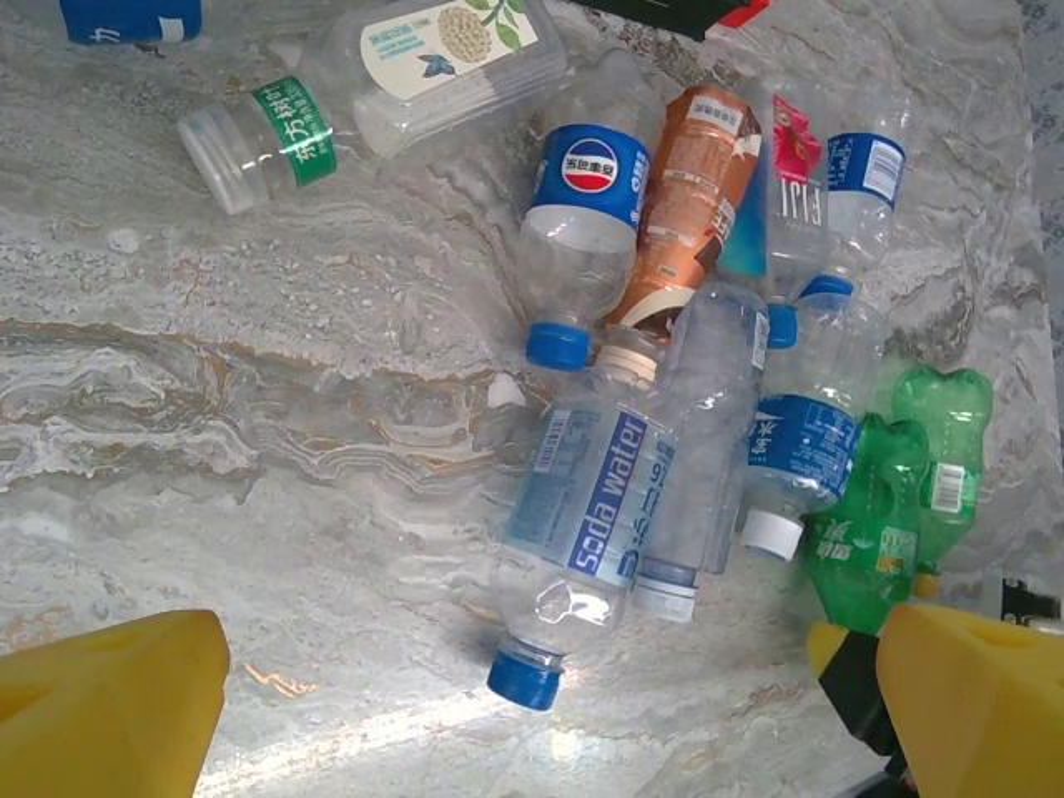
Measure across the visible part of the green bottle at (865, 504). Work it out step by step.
Actual size: about 14.0 cm
Endpoints: (851, 628), (876, 415)
Size in pixels = sqrt((876 - 851)^2 + (628 - 415)^2) = 214 px
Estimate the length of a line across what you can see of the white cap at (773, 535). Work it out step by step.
Actual size: about 3.0 cm
Endpoints: (745, 526), (797, 543)
Size in pixels = sqrt((797 - 745)^2 + (543 - 526)^2) = 55 px
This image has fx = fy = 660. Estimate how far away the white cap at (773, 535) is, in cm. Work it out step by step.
Distance from the camera = focal length * actual size / size in pixels = 660 * 3.0 / 55 = 36.0 cm
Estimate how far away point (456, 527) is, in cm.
32.3
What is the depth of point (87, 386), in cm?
25.3
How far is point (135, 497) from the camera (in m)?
0.259
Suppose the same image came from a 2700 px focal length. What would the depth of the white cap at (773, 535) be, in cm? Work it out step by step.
Distance from the camera = focal length * actual size / size in pixels = 2700 * 3.0 / 55 = 147.3 cm
